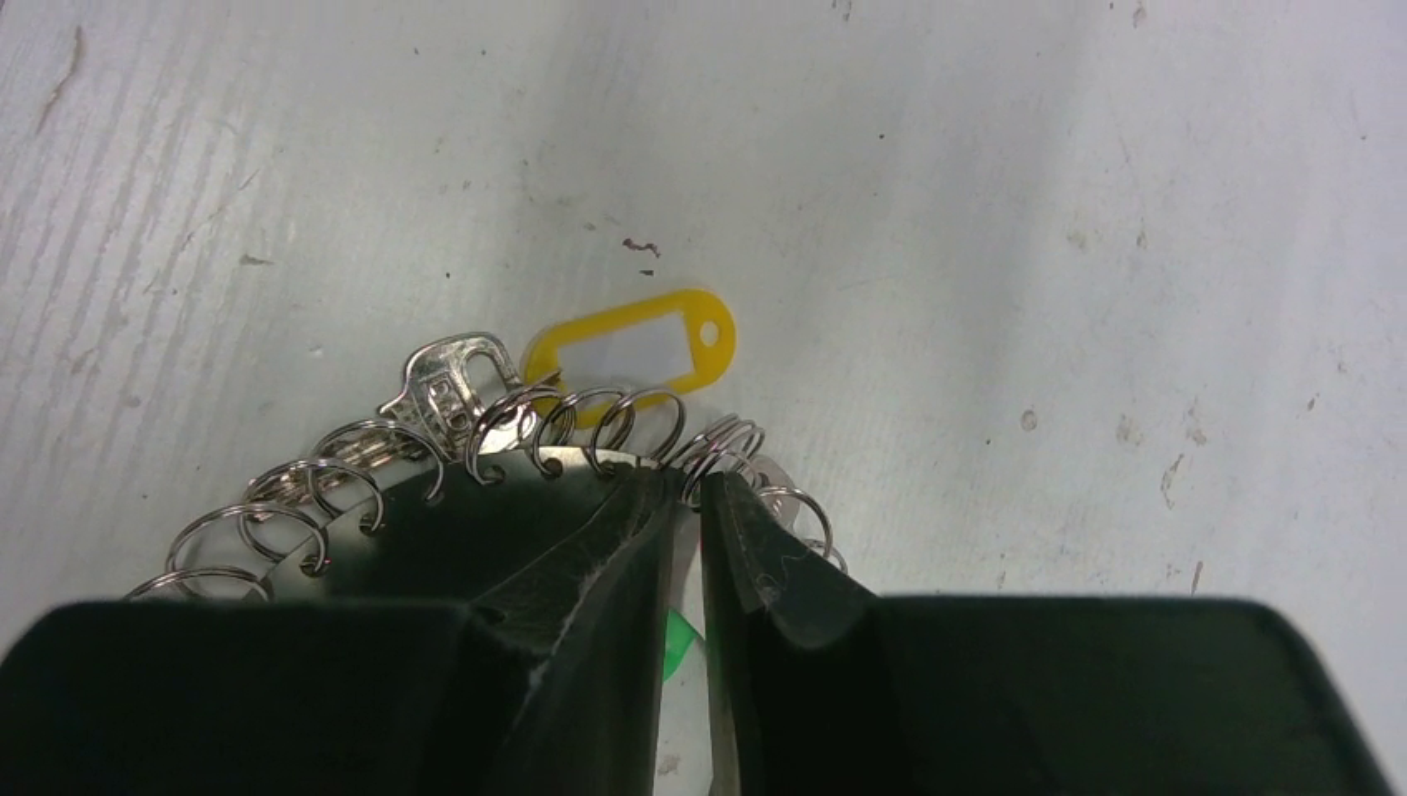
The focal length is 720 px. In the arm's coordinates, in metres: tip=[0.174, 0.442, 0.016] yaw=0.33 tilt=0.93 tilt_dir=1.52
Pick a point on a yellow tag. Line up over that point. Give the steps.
Yellow tag: at (661, 340)
Where the gripper would land: (665, 479)
Gap right in the image ~ 0.000 m
Gap up in the image ~ 0.031 m
Image right, in the arm's axes = (cos(yaw), sin(yaw)) = (cos(0.33), sin(0.33)) = (0.946, 0.324)
Image up, in the arm's axes = (-sin(yaw), cos(yaw)) = (-0.324, 0.946)
Move = gap right * image right + gap up * image up = 0.000 * (0.946, 0.324) + 0.031 * (-0.324, 0.946) = (-0.010, 0.029) m
New position = tip + move = (0.174, 0.442) + (-0.010, 0.029) = (0.164, 0.471) m
Length of the move = sqrt((-0.010)**2 + 0.029**2) = 0.031 m
Lined up before moving (within 0.02 m)? 0.031 >= 0.02, so no
